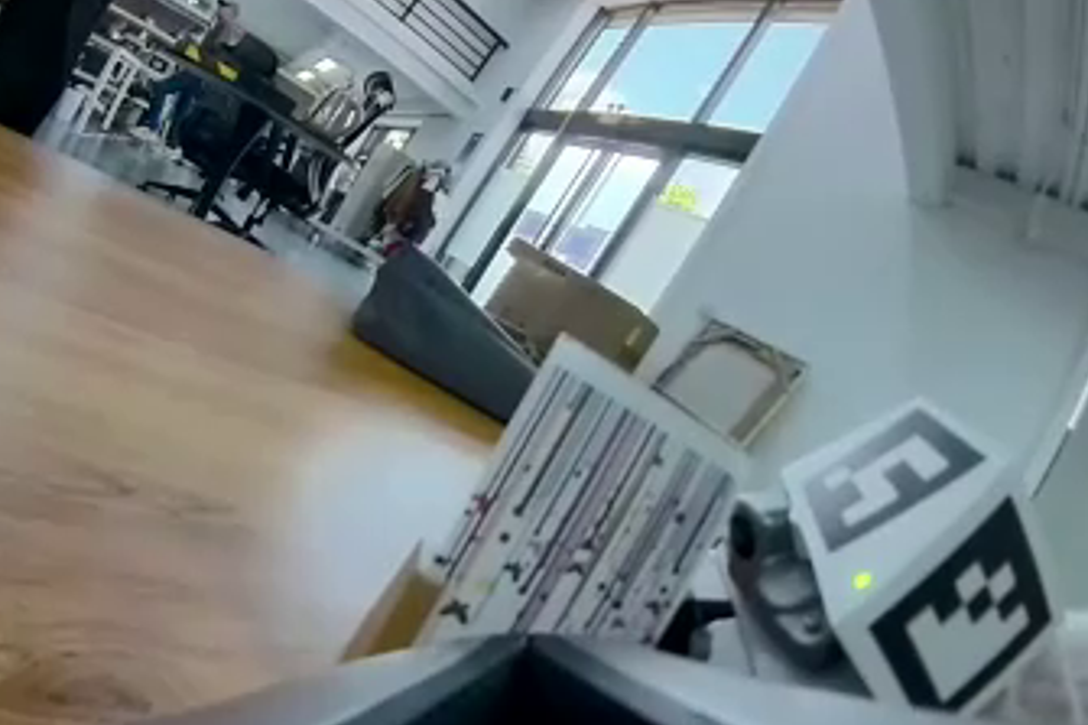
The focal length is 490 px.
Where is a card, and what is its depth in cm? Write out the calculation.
Position in the image: (582, 505)
Opposite edges: (480, 480), (677, 601)
Size in the image = sqrt((677 - 480)^2 + (601 - 480)^2) = 231 px
Physical size ≈ 8.0 cm
Distance from the camera = focal length * physical size / size in the image = 490 * 8.0 / 231 = 17.0 cm
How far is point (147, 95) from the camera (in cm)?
419.3
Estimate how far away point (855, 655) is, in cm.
9.7
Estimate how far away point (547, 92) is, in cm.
522.1
